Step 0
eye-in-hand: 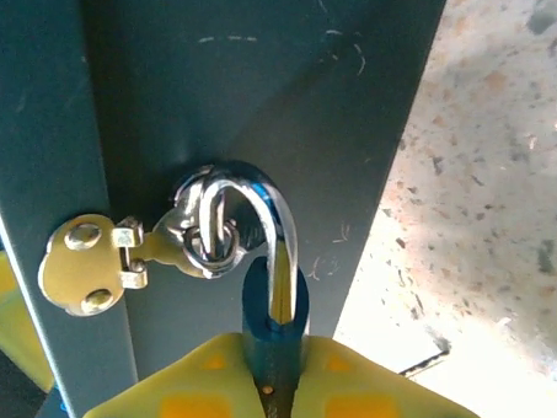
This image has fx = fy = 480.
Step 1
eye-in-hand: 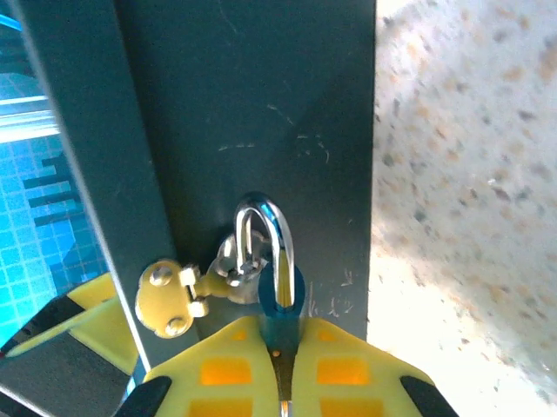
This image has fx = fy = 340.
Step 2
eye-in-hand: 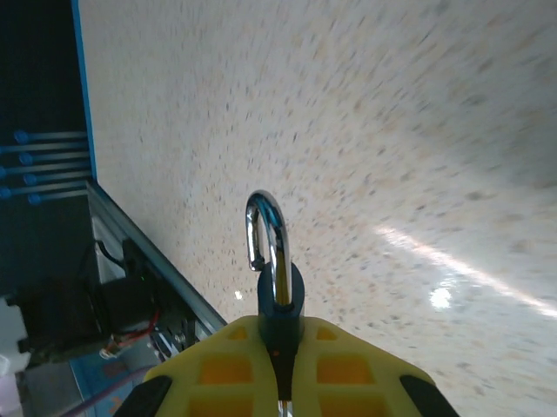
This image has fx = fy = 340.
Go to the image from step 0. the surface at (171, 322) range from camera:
10.3 centimeters
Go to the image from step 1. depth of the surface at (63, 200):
75.4 centimeters
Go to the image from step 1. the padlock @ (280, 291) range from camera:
7.3 centimeters
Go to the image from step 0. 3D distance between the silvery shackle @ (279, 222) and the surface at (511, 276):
4.3 centimeters
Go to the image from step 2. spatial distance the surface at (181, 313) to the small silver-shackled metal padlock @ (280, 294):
34.3 centimeters
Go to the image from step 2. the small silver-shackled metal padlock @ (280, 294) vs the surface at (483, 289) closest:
the small silver-shackled metal padlock @ (280, 294)
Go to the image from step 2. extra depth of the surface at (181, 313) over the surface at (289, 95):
18.1 centimeters
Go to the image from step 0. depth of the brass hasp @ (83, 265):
7.8 centimeters
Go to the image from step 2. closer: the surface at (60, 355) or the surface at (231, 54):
the surface at (231, 54)
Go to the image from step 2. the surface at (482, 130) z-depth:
12.8 centimeters
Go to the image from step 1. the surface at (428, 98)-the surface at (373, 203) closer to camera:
the surface at (428, 98)
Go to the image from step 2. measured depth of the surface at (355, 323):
19.5 centimeters
